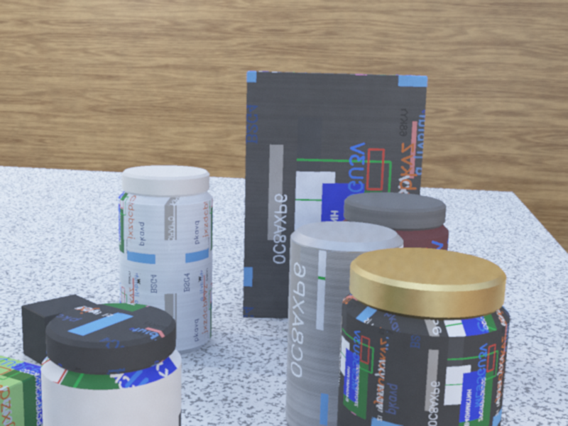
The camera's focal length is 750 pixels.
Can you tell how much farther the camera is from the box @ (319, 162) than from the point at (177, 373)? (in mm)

280

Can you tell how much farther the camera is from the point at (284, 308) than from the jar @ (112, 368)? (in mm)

328

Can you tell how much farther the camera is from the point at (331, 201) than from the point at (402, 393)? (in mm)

327

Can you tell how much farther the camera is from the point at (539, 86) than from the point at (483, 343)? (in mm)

2495

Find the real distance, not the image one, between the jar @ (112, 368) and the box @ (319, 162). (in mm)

340

